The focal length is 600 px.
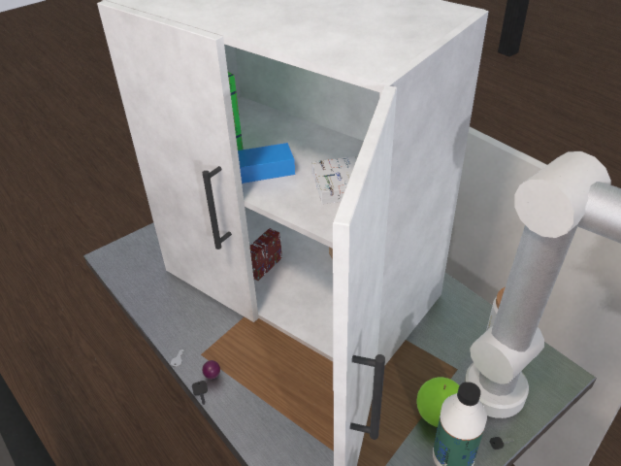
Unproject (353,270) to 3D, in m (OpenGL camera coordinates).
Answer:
(0.040, -0.035, -0.558)

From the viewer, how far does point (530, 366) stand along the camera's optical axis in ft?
3.471

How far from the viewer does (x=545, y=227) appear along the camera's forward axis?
2.369ft

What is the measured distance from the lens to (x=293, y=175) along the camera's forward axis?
1.019 meters

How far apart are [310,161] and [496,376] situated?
0.462 m

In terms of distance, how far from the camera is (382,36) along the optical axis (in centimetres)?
77.2

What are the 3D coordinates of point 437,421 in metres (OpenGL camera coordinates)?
(0.196, -0.293, -0.937)

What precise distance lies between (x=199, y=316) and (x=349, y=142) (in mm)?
440

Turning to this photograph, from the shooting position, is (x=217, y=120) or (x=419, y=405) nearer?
(x=217, y=120)

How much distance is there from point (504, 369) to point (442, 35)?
49.0 centimetres

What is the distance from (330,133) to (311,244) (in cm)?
27.8

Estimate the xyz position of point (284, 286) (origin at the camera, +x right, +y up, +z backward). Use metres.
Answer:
(-0.051, -0.108, -1.203)

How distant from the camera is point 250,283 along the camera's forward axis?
1.083 m

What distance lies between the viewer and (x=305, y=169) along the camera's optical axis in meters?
1.031

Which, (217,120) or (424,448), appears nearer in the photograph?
(217,120)

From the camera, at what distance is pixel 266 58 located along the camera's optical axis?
1130 mm

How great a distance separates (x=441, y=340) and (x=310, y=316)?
24.6 cm

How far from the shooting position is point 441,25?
0.792 metres

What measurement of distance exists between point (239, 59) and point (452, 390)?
0.726 meters

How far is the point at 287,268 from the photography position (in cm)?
124.3
